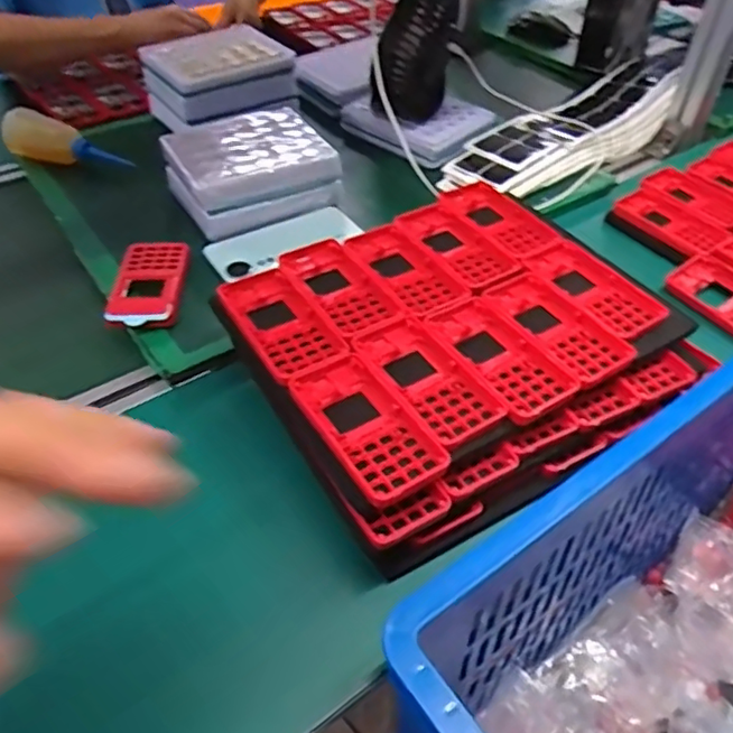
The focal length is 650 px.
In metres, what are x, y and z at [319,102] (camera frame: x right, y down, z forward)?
(-0.064, -0.364, 0.890)

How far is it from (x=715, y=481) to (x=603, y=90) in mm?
586

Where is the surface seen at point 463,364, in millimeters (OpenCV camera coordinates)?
(75, -1, 499)

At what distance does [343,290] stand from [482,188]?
0.213 metres

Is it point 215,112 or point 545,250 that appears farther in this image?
point 215,112

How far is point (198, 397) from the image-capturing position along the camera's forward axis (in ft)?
1.881

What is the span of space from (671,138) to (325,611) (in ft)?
2.614

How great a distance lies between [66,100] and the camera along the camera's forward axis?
3.066ft

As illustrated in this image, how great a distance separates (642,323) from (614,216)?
273mm

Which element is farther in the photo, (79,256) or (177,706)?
(79,256)

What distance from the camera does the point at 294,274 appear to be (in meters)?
0.563

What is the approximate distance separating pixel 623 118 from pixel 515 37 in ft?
1.222

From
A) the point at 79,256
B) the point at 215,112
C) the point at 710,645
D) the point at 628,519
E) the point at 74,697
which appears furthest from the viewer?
the point at 215,112

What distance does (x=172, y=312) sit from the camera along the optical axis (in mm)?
600

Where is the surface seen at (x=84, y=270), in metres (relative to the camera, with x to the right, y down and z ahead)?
(-0.327, -0.111, 0.748)

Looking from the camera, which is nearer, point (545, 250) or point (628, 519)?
point (628, 519)

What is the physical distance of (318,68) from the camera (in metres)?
0.866

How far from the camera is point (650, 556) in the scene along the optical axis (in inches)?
26.13

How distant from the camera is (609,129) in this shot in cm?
87.3

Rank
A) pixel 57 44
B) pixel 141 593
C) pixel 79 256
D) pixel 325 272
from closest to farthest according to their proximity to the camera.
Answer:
1. pixel 141 593
2. pixel 325 272
3. pixel 79 256
4. pixel 57 44

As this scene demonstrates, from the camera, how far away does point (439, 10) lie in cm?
79.3

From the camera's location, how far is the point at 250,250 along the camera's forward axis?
71.2 cm

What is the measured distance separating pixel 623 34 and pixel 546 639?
0.900 meters
